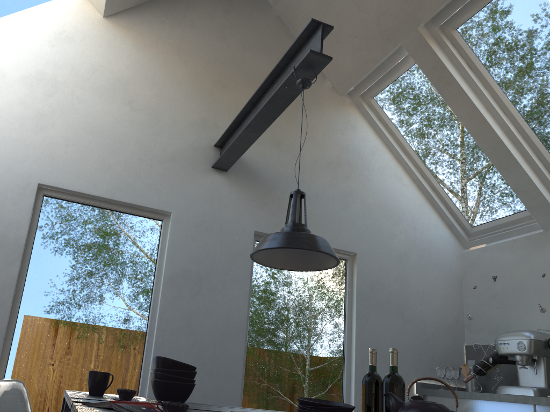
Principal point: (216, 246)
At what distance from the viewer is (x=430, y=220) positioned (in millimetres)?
4478

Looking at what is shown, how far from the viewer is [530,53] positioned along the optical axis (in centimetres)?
325

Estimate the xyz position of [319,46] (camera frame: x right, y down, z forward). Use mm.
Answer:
(542, -1037, 2437)

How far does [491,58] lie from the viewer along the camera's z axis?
3.46 metres

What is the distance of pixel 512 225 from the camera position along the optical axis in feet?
13.4

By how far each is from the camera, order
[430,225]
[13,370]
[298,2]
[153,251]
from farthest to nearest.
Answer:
[430,225] → [298,2] → [153,251] → [13,370]

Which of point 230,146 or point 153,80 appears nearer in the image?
point 230,146

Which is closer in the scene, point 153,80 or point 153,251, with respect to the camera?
point 153,251

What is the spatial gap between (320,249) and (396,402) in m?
0.69

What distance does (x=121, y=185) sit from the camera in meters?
3.54

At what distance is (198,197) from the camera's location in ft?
12.2

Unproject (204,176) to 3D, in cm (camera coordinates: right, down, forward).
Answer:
(-9, -56, 379)

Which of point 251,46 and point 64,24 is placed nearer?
point 64,24

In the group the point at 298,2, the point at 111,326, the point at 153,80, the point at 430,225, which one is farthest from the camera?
the point at 430,225

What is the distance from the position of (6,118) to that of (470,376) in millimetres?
3987

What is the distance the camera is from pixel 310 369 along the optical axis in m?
3.79

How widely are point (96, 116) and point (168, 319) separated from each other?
1634 millimetres

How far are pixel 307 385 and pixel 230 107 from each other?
7.85 ft

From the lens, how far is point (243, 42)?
4.23 m

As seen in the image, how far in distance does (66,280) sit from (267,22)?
9.81 feet

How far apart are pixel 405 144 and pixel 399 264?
1163 mm

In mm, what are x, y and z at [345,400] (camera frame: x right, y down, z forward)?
(1030, 1254, 3810)

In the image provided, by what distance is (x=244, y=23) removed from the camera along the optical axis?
4.28m
